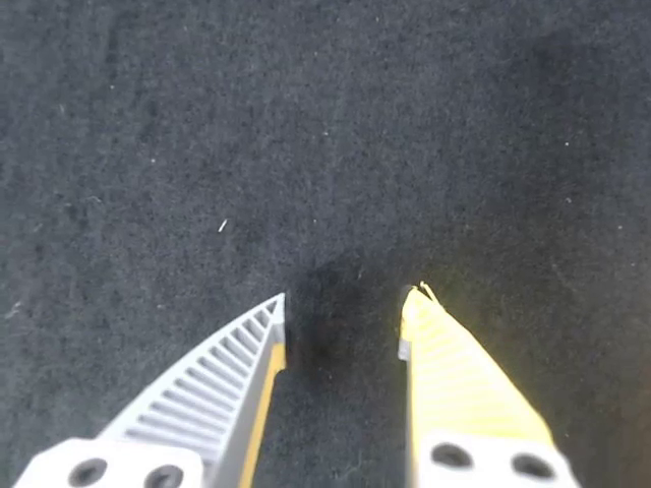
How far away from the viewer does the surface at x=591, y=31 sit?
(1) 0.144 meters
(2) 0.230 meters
(1) 0.144 meters
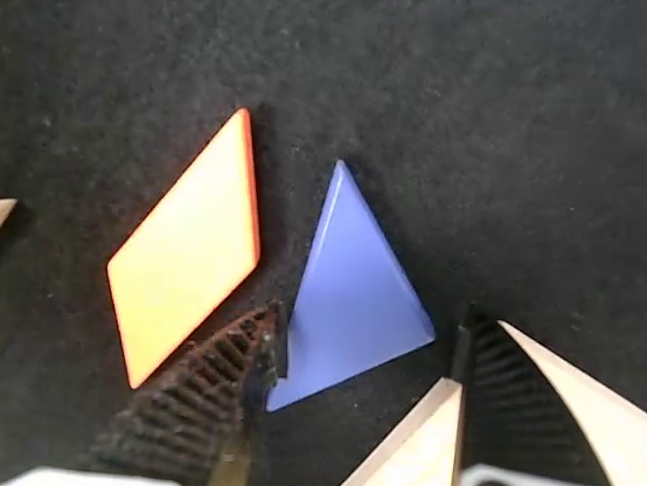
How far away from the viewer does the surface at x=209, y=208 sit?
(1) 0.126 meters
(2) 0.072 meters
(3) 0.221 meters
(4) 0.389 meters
(1) 0.126 meters
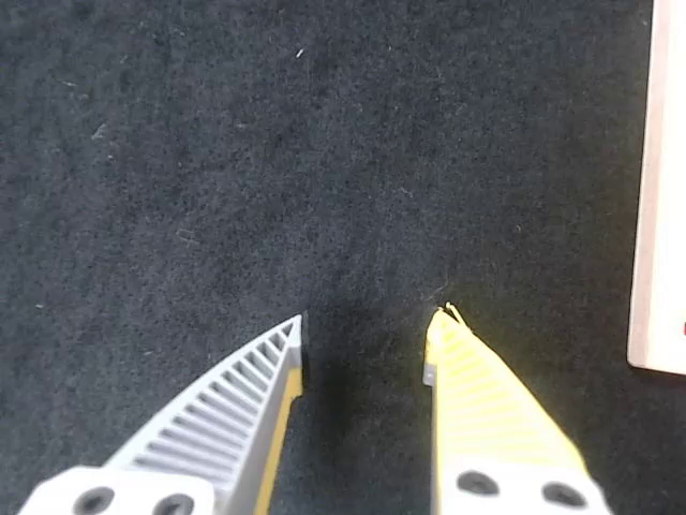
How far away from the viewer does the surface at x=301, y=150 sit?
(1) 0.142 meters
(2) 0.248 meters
(1) 0.142 meters
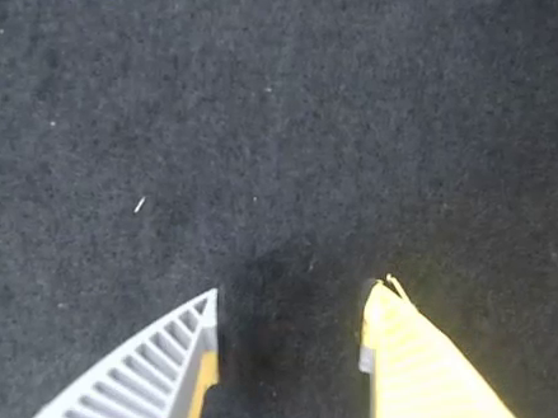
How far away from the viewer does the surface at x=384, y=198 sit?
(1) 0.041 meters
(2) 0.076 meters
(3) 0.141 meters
(3) 0.141 meters
